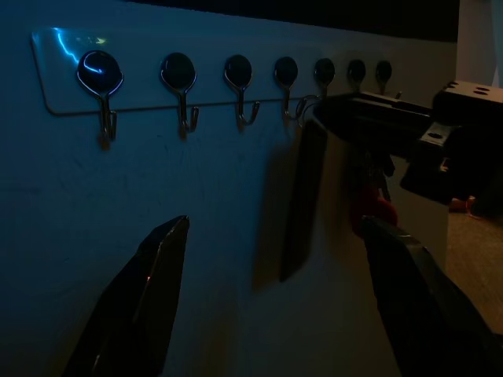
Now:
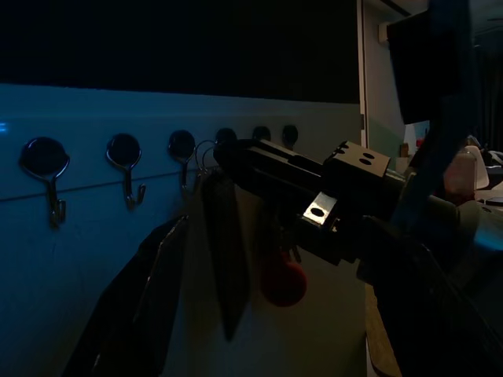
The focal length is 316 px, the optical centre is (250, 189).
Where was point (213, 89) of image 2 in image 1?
[314, 17]
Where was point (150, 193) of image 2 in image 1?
[258, 116]
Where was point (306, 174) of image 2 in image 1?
moved
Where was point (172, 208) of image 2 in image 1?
[275, 133]
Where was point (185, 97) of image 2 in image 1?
[290, 24]
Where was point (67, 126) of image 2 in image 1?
[193, 44]
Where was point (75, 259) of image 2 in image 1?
[198, 170]
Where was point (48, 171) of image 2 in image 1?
[180, 85]
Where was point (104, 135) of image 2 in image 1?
[222, 55]
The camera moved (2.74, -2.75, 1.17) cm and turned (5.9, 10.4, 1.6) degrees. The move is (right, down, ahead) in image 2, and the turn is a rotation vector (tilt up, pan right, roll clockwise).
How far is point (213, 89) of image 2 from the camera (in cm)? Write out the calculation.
Match in image 1: (314, 17)
Lens distortion: small
With the camera's turn undone = (314, 17) rotated by (-5.9, -10.4, -1.6) degrees = (250, 59)
Shift in x = 250 - 213 = 37 px
Pixels from centre = 250 - 250 = 0 px
Depth = (focal length · move right - pixels from centre · move ahead) / shift = (316 · 2.74 - 0 · 1.17) / 37 = (865.84 - 0) / 37 = 865.84 / 37 = 23.4 cm
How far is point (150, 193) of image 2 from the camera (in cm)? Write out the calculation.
Match in image 1: (258, 116)
Lens distortion: small
With the camera's turn undone = (258, 116) rotated by (-5.9, -10.4, -1.6) degrees = (199, 150)
Shift in x = 199 - 150 = 49 px
Pixels from centre = 199 - 250 = -51 px
Depth = (focal length · move right - pixels from centre · move ahead) / shift = (316 · 2.74 - (-51) · 1.17) / 49 = (865.84 - (-59.67)) / 49 = 925.51 / 49 = 18.9 cm
